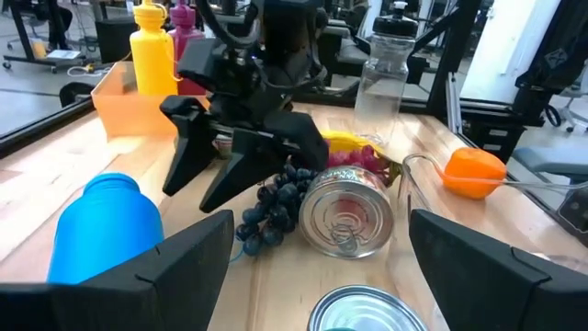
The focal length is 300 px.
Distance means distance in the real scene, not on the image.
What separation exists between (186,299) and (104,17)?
4.960m

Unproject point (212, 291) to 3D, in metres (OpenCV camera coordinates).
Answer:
(-0.025, 0.036, 0.087)

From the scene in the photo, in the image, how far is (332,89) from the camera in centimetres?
74.9

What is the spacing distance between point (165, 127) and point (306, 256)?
333 millimetres

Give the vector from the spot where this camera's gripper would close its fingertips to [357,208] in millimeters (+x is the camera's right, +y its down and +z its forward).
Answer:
(44, 16, 154)

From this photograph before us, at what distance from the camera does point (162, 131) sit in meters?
0.485

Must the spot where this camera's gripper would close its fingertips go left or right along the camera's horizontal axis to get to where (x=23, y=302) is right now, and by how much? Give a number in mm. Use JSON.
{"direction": "left", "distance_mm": 42}

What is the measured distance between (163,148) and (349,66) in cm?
79.6

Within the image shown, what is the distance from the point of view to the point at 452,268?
0.083m

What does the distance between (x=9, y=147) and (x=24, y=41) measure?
4405 millimetres

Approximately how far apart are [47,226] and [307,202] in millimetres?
255

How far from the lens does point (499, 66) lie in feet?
9.061

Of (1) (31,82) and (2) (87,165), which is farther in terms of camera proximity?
(1) (31,82)

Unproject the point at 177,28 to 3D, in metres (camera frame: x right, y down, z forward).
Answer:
(-0.184, -0.216, 0.458)

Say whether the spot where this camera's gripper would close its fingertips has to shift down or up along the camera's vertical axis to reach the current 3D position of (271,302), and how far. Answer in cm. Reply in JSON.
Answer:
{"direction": "down", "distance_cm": 8.8}

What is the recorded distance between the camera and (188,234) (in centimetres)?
8.2

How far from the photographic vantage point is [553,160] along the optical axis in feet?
2.719

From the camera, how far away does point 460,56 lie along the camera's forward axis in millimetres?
713

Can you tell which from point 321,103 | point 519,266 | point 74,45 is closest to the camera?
point 519,266

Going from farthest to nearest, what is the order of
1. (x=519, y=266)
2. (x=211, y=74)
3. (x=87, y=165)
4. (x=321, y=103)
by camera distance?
(x=321, y=103), (x=87, y=165), (x=211, y=74), (x=519, y=266)

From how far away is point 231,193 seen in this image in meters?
0.257

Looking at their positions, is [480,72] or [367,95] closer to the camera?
[367,95]

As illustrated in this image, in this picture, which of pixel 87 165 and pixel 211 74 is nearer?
pixel 211 74

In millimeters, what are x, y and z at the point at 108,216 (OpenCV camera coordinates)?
(-129, 33, 203)

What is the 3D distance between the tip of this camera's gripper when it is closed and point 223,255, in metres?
0.037

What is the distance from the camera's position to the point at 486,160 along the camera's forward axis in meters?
0.396

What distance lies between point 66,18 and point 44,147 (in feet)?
14.695
